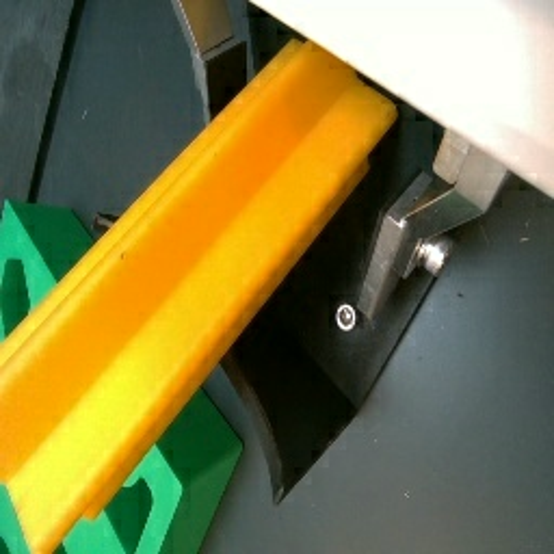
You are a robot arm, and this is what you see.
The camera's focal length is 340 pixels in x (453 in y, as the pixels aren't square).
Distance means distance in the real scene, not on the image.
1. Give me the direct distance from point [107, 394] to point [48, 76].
Roughly 29.5 cm.
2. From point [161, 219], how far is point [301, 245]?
Roughly 4.6 cm.
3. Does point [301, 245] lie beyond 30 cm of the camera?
Nope.
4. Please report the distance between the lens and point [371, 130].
Roughly 12.0 cm.
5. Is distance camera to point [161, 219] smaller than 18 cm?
Yep.
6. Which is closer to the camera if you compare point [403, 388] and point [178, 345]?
Point [178, 345].
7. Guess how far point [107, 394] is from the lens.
Roughly 10.1 cm.
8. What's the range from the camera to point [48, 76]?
Roughly 29.8 cm.
